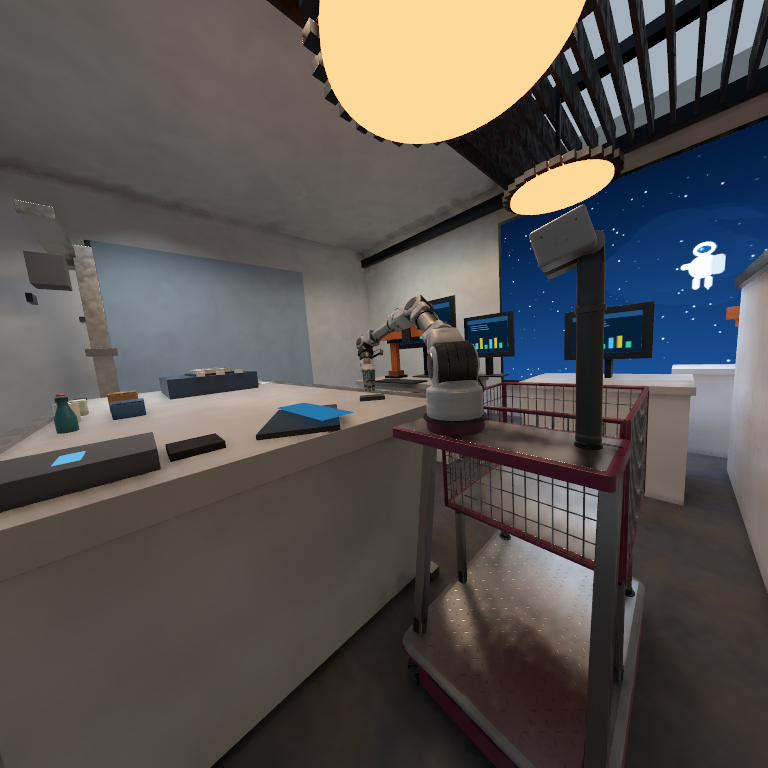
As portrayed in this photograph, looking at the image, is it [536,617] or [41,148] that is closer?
[536,617]

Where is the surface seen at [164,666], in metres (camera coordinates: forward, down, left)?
(0.635, 0.663, 0.515)

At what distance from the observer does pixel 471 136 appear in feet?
8.122

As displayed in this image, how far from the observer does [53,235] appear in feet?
6.990

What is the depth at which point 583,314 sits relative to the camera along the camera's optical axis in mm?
524

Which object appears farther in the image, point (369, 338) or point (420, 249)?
point (420, 249)

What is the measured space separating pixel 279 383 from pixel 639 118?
4.441 meters

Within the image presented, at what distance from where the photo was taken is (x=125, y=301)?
343.6cm

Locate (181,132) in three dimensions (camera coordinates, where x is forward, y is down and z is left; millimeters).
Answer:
(2562, -2382, 1918)

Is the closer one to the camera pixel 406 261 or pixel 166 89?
pixel 166 89

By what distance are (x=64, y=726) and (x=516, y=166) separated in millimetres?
4664

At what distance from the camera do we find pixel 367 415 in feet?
3.239

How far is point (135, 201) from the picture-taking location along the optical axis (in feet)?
11.432

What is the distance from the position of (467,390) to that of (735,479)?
7.951ft

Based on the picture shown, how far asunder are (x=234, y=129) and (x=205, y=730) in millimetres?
3926

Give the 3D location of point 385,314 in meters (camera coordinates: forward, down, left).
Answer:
(5.754, -1.478, -0.032)

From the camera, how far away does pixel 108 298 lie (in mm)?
3333

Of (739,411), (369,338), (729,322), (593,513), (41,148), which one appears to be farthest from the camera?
(41,148)

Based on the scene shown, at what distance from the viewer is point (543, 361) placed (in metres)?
3.532

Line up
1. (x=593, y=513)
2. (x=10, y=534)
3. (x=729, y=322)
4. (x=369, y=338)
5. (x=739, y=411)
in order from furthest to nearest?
(x=729, y=322) → (x=739, y=411) → (x=369, y=338) → (x=593, y=513) → (x=10, y=534)

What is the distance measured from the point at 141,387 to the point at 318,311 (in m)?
2.970

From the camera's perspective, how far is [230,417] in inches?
44.55

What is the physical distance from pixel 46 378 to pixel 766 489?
5806mm
